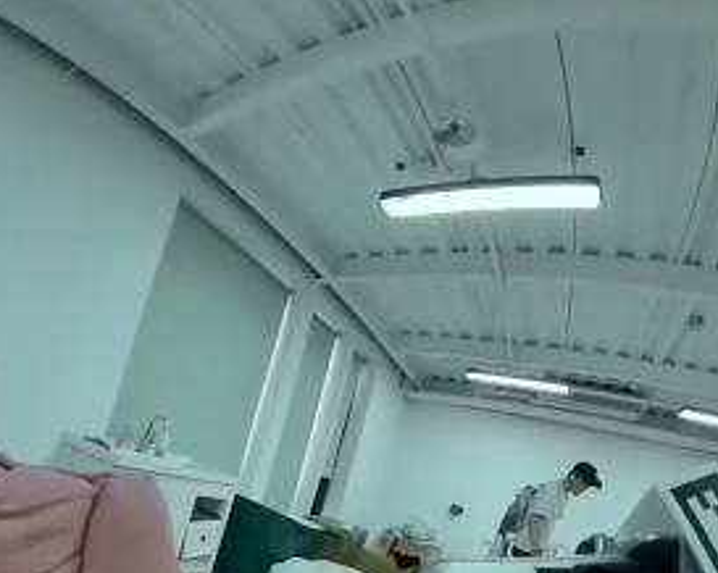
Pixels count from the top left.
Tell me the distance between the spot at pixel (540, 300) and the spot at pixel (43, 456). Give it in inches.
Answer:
153.3 inches
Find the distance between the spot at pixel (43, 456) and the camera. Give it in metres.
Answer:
1.374 metres
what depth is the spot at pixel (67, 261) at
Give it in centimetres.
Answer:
169.2 centimetres
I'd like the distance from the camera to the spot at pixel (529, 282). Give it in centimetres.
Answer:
347.4 centimetres
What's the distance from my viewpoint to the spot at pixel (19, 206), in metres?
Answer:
1.499 metres
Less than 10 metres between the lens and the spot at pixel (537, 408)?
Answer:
Yep
